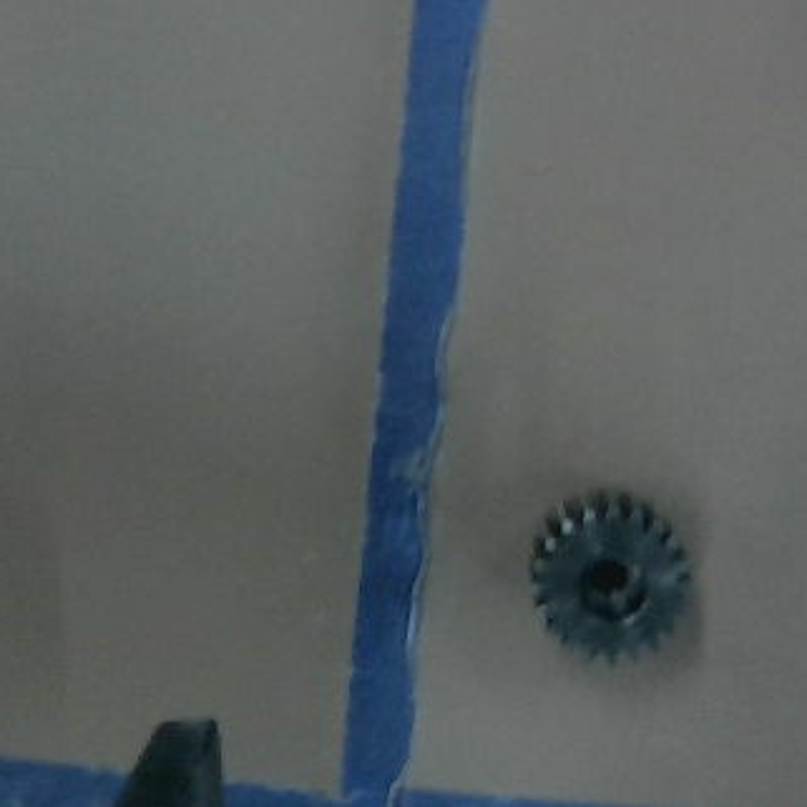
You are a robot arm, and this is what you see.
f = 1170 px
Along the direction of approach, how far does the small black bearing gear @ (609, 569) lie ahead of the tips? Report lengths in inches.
Approx. 0.3 inches.
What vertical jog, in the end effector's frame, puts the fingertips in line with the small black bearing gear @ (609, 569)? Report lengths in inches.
0.9 inches up.
